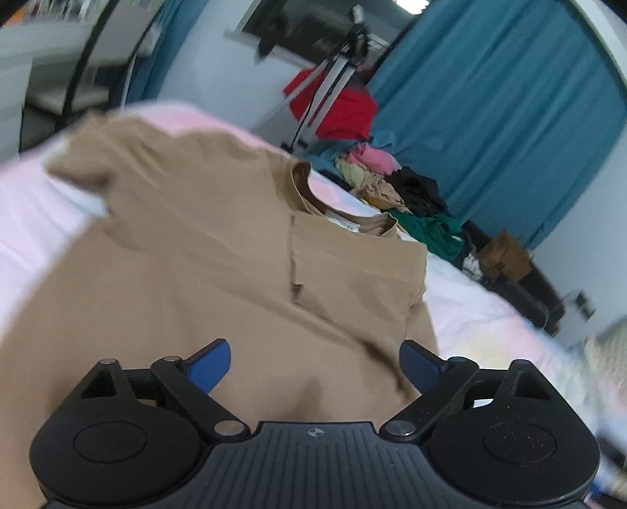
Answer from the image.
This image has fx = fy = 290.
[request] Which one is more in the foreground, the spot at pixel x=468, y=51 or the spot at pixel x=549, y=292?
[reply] The spot at pixel x=468, y=51
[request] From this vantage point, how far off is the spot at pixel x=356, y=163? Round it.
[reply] ~127 cm
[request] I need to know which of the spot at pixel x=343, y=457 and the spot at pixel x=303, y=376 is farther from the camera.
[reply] The spot at pixel x=303, y=376
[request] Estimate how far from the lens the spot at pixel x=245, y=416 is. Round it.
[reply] ~17 cm
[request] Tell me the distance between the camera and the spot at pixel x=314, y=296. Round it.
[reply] ~29 cm
